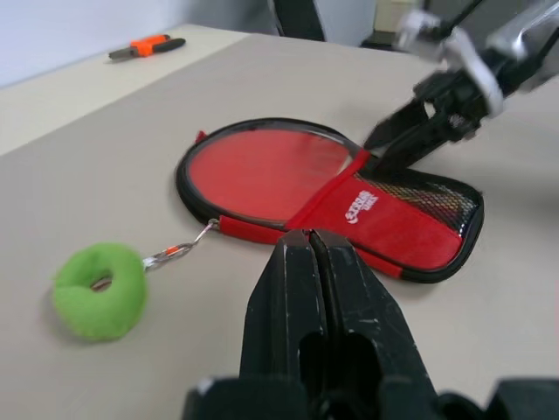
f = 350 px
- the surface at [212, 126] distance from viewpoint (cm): 39.8
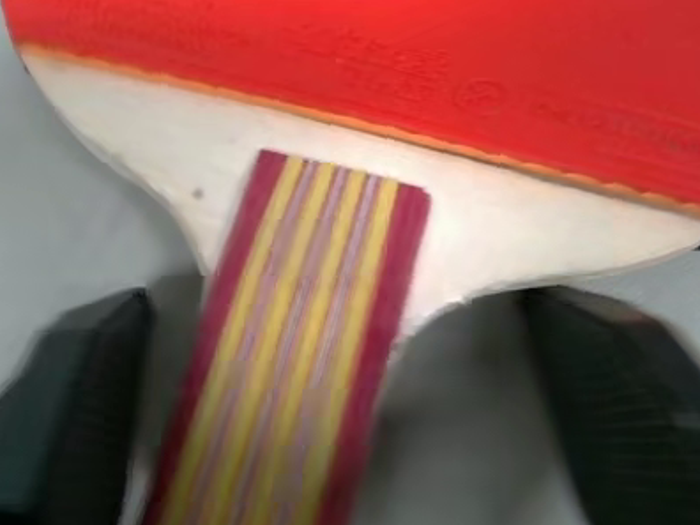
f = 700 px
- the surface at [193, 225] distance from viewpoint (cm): 9.4
